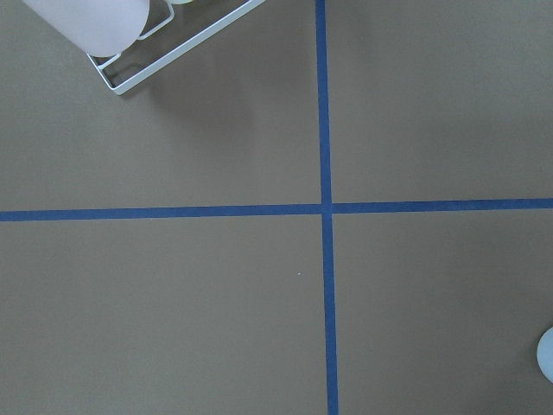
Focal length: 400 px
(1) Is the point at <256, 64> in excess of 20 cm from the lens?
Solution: yes
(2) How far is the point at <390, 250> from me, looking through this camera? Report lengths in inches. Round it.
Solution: 15 in
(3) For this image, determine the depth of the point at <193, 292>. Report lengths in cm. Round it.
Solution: 39 cm
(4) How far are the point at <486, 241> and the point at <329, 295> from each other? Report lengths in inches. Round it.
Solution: 6 in
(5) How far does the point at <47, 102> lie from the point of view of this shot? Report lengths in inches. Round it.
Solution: 16 in
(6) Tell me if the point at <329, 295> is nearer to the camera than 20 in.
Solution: yes
